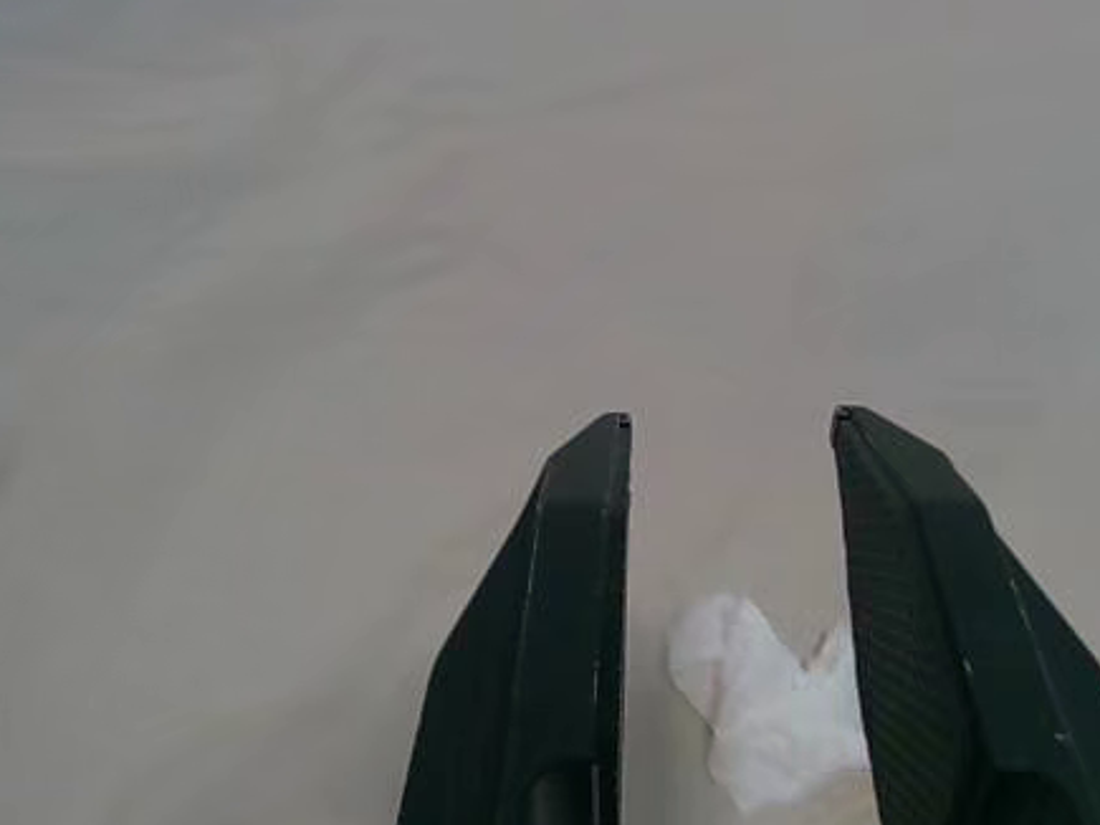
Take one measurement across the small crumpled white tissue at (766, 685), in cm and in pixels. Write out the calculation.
Real span ~ 5.4 cm
Edge pixels: (746, 598), (794, 802)
Span in pixels = sqrt((794 - 746)**2 + (802 - 598)**2) = 210 px
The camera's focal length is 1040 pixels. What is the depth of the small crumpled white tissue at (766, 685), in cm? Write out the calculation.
Depth = focal length * real span / span in pixels = 1040 * 5.4 / 210 = 26.7 cm
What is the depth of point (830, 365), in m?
0.36
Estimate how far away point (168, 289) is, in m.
0.40
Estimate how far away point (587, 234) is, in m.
0.41
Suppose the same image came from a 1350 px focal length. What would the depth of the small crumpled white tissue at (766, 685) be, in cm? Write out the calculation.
Depth = focal length * real span / span in pixels = 1350 * 5.4 / 210 = 34.7 cm
